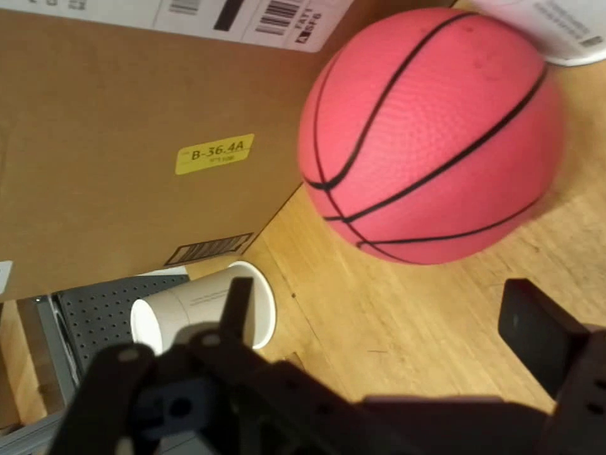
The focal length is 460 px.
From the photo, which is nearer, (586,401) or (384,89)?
(586,401)

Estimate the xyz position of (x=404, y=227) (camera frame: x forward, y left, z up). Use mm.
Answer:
(192, -42, 0)

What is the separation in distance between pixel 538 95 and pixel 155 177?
0.639ft

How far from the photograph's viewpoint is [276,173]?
0.334 metres

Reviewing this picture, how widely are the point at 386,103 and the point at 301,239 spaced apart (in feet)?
0.721

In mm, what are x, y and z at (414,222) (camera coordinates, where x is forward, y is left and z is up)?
(189, -45, 2)

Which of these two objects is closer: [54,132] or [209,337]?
[209,337]

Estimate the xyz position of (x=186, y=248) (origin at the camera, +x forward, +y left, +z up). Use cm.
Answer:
(37.6, 9.5, -1.7)

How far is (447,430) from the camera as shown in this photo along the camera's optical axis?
0.291 feet

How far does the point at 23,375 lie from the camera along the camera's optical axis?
0.972 meters

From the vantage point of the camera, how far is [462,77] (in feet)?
0.562

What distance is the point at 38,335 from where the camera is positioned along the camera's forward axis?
0.925m

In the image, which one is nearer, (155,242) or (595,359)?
(595,359)

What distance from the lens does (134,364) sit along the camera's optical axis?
0.337ft

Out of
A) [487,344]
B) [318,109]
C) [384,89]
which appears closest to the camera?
[384,89]

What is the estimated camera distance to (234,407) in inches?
3.84

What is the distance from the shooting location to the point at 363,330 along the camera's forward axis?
0.348 meters

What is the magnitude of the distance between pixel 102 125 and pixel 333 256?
20.4 centimetres

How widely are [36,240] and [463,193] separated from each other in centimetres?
23.3

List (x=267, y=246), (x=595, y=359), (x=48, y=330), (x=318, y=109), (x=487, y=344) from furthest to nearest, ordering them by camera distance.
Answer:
(x=48, y=330), (x=267, y=246), (x=487, y=344), (x=318, y=109), (x=595, y=359)

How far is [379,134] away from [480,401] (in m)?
0.109

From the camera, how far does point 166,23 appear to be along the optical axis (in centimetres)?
17.7

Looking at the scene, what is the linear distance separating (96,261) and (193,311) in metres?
0.092
